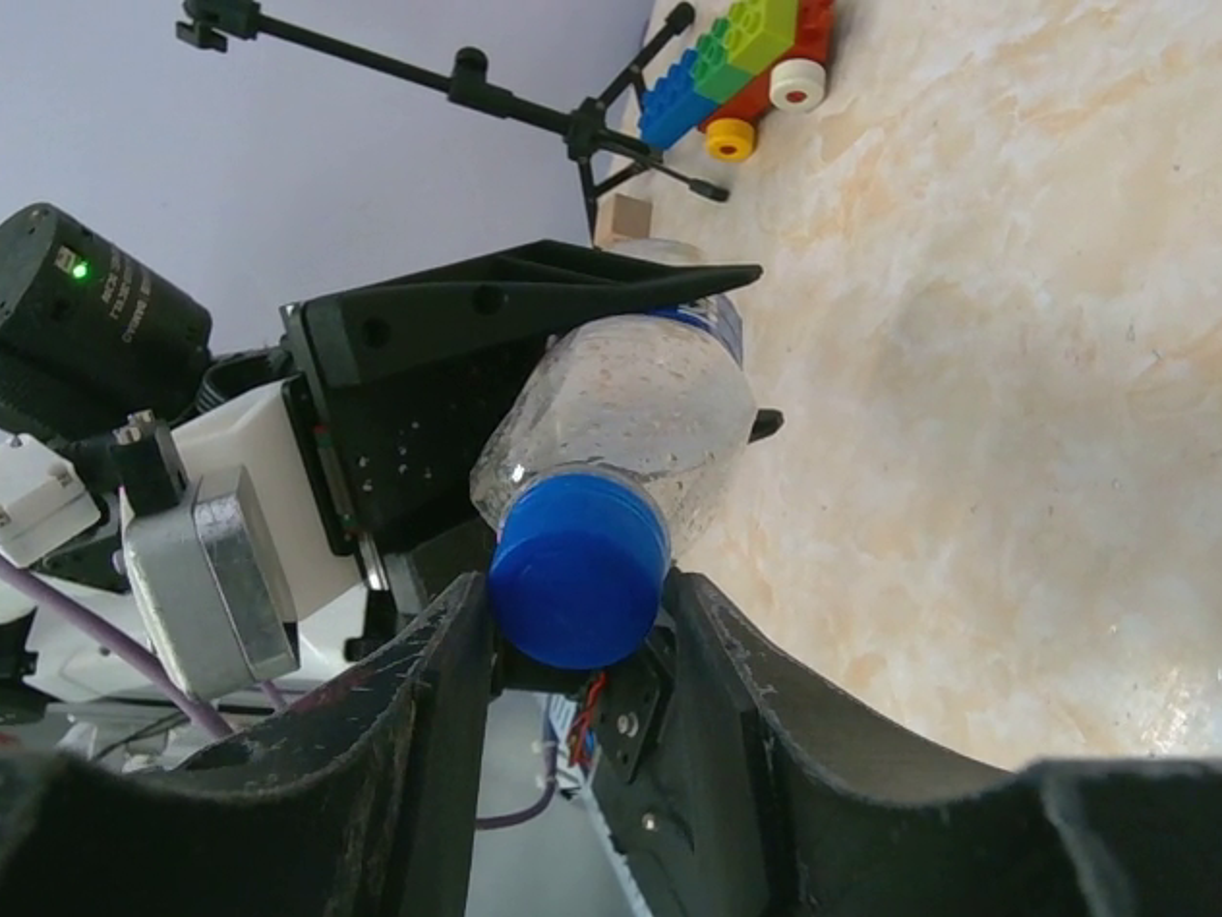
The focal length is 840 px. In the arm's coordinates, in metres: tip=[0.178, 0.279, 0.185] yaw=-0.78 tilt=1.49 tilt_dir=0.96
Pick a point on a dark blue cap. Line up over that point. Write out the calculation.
Dark blue cap: at (579, 565)
Spot straight below the gripper: (1197, 693)
Error right in the picture ≈ 0.009 m (measured in the arm's xy plane; from this camera angle, the point appears left of the landing spot)
Error up in the picture ≈ -0.001 m
Picture right, in the arm's axes = (cos(yaw), sin(yaw)) = (cos(-0.78), sin(-0.78)) = (0.711, -0.703)
Picture up, in the arm's axes = (-sin(yaw), cos(yaw)) = (0.703, 0.711)
Move = error right · picture right + error up · picture up = 0.009 · (0.711, -0.703) + (-0.001) · (0.703, 0.711) = (0.006, -0.007) m
Target = tip + move = (0.178, 0.279) + (0.006, -0.007) = (0.184, 0.272) m
Length of the move = √(0.006² + (-0.007)²) = 0.009 m
Lined up before moving (within 0.02 m)? 0.009 < 0.02, so yes
